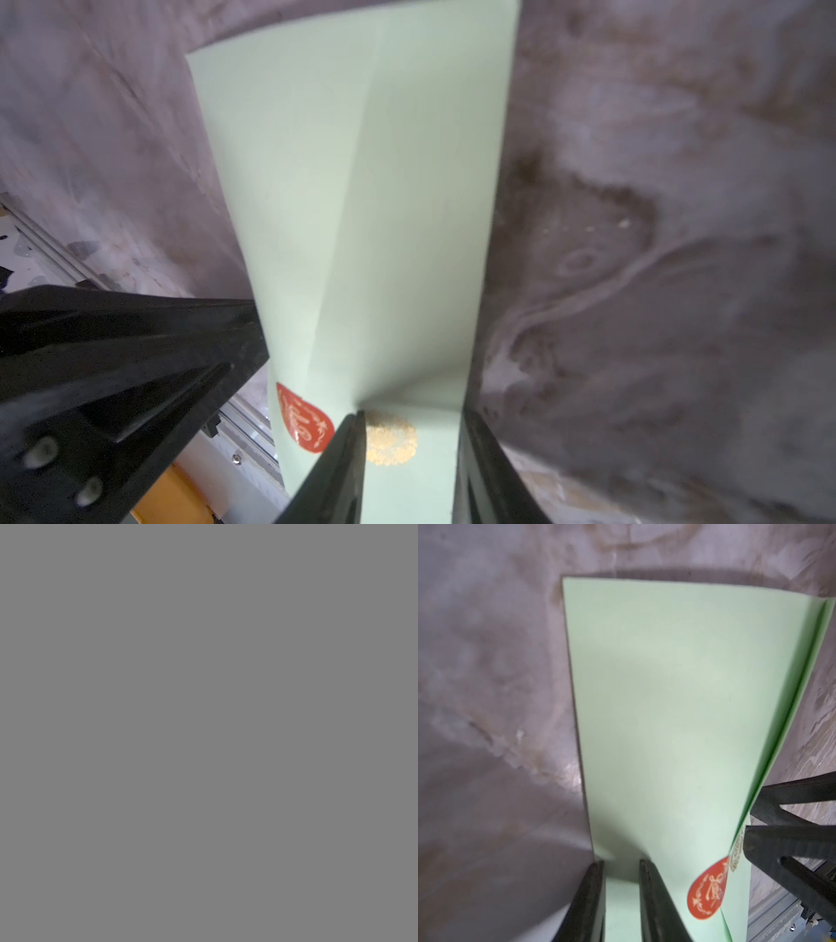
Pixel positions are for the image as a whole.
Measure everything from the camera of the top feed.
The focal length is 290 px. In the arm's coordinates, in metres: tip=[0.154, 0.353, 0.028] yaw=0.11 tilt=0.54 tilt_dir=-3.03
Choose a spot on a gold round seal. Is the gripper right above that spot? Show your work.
Gold round seal: at (391, 438)
Going straight down, the gripper lands at: (415, 426)
Gap right in the picture ≈ -0.008 m
Gap up in the picture ≈ -0.009 m
Picture right, in the arm's axes = (cos(yaw), sin(yaw)) = (cos(0.11), sin(0.11)) = (0.994, 0.110)
Picture up, in the arm's axes = (-sin(yaw), cos(yaw)) = (-0.110, 0.994)
Move = gap right * picture right + gap up * picture up = -0.008 * (0.994, 0.110) + (-0.009) * (-0.110, 0.994) = (-0.007, -0.010) m
New position = tip + move = (0.154, 0.353) + (-0.007, -0.010) = (0.147, 0.343) m
Distance to move = sqrt((-0.007)^2 + (-0.010)^2) = 0.012 m
Lined up (within 0.02 m)? 0.012 < 0.02, so yes
